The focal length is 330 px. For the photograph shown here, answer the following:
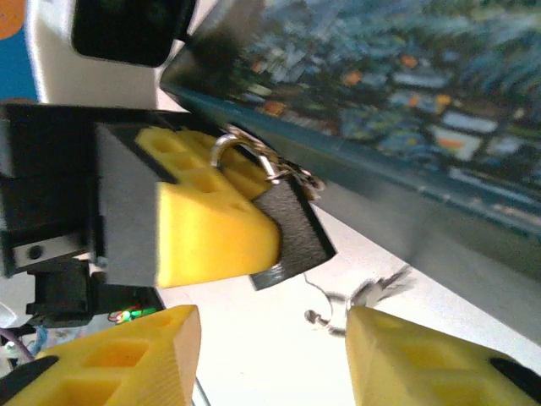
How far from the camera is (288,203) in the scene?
103mm

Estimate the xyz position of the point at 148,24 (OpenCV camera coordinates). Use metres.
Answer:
(-0.045, -0.066, 0.123)

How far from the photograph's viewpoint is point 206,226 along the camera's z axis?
99mm

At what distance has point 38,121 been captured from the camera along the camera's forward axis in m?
0.109

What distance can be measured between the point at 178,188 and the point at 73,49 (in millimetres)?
61

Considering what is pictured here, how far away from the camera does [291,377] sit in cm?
25.0

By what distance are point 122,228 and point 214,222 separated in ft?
0.123

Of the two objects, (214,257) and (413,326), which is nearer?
(413,326)

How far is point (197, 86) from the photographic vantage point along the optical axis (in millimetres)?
121

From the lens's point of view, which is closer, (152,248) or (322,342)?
(152,248)

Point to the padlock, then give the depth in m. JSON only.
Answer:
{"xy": [287, 233], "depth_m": 0.104}

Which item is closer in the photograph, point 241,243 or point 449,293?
point 241,243

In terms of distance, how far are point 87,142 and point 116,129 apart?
0.020 m

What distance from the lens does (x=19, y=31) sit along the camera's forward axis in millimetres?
540

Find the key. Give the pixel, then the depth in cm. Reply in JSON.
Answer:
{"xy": [376, 292], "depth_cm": 19.4}

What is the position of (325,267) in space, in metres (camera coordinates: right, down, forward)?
(0.038, 0.044, 0.227)

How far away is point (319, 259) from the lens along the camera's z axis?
0.101 metres

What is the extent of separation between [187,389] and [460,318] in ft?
0.443

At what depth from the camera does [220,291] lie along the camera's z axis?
1.100ft
